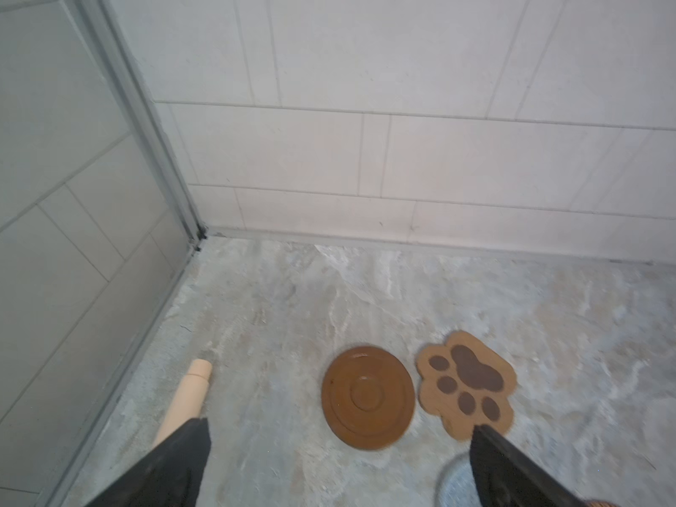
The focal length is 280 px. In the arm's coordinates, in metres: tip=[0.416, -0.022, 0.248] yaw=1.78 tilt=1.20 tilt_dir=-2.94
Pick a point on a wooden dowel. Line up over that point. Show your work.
Wooden dowel: at (188, 395)
Going straight down, the gripper lands: below the picture
Gap right in the picture ≈ -0.162 m
Gap up in the picture ≈ 0.091 m
Picture right, in the arm's axes = (cos(yaw), sin(yaw)) = (cos(1.78), sin(1.78)) = (-0.208, 0.978)
Picture up, in the arm's axes = (-sin(yaw), cos(yaw)) = (-0.978, -0.208)
Move = gap right × picture right + gap up × picture up = -0.162 × (-0.208, 0.978) + 0.091 × (-0.978, -0.208) = (-0.055, -0.177) m
New position = tip + move = (0.416, -0.022) + (-0.055, -0.177) = (0.361, -0.199) m
Length of the move = √((-0.055)² + (-0.177)²) = 0.185 m
Lined up to begin with (within 0.02 m)? 0.185 ≥ 0.02, so no
